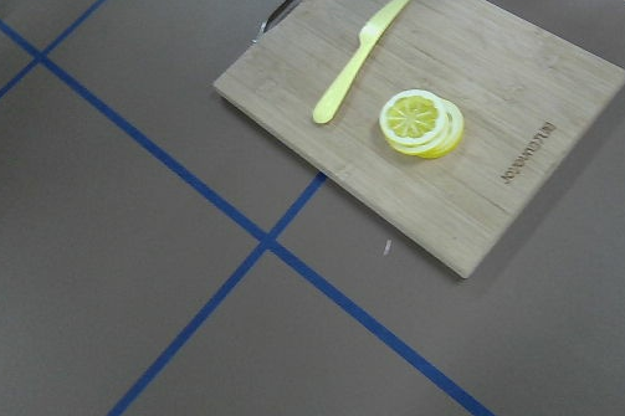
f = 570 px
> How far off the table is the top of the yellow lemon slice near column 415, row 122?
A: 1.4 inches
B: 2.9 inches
A
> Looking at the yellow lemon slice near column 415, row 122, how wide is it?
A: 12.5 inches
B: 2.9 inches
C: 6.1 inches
B
